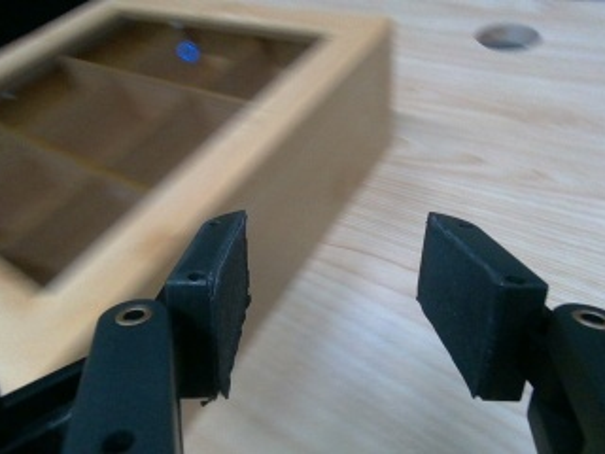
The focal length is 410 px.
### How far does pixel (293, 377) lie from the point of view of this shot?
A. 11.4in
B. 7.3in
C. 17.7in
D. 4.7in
B

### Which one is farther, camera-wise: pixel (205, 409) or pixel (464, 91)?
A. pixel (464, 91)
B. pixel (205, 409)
A

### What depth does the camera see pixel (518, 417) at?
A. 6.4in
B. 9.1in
A

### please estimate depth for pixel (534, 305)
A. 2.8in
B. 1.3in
A

